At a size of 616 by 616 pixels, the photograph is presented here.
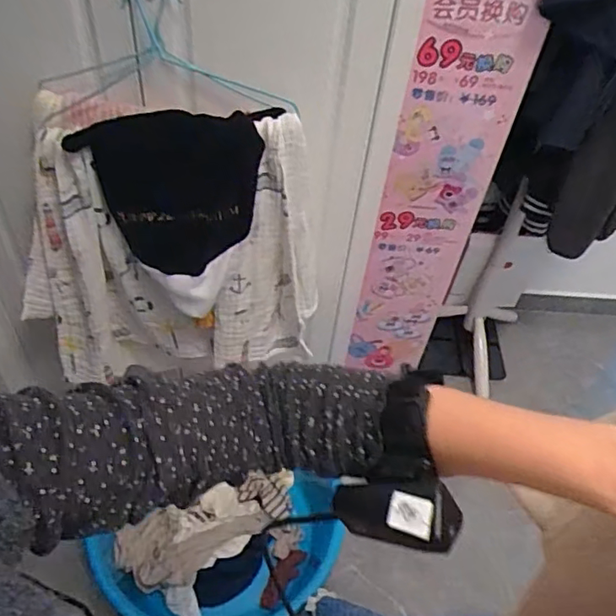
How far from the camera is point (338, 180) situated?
4.016 feet

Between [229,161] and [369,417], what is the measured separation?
66.3 centimetres

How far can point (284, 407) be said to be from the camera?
34.3cm

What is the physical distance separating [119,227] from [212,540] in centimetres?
77.4

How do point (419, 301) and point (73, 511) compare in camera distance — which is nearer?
point (73, 511)

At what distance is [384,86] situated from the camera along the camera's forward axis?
100.3cm

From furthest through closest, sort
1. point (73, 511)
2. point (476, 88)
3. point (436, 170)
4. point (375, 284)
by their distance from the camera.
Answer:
point (375, 284)
point (436, 170)
point (476, 88)
point (73, 511)

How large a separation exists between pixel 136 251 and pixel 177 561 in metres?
0.735

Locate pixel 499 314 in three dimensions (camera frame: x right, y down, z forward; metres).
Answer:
(0.643, 0.021, 1.857)

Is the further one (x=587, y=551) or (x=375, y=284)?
(x=375, y=284)

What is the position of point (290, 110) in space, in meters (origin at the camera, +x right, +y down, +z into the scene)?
(-0.026, -0.300, 0.840)

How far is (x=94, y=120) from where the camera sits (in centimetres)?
88.5

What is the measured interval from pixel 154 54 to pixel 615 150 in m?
0.905

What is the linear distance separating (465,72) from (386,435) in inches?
36.37

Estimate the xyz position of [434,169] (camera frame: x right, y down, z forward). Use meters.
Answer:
(0.272, -0.300, 1.197)

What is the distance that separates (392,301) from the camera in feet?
4.925

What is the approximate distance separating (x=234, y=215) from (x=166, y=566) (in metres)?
0.833

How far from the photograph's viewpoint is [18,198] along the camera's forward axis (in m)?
0.979

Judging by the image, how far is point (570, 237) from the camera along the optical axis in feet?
4.123

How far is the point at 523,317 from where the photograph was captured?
2024 millimetres

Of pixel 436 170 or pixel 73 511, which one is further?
pixel 436 170

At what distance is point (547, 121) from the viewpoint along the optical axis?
3.739 ft

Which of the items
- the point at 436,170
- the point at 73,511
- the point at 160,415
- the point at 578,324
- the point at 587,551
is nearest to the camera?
the point at 73,511
